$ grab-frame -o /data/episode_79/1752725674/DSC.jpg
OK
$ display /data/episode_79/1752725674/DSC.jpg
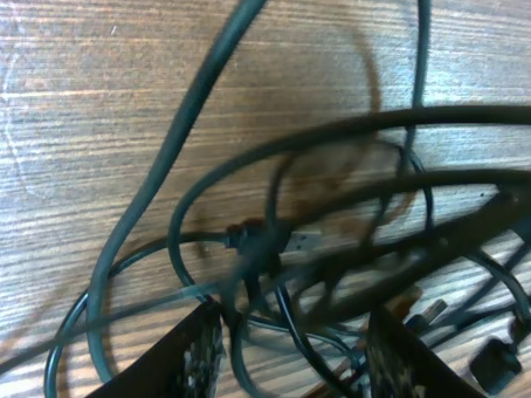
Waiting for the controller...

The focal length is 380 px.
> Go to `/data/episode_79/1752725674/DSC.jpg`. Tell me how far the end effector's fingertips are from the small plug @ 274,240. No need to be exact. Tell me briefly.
Approximately 2 inches.
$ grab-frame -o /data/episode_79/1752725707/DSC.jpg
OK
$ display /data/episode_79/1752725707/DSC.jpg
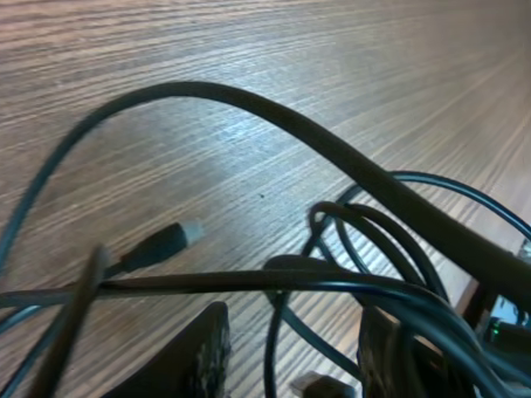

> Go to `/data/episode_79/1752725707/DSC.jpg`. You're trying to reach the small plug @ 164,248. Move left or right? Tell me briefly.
Left!
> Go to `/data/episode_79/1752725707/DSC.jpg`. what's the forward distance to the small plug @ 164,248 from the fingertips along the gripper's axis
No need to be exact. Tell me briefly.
Approx. 3 inches.
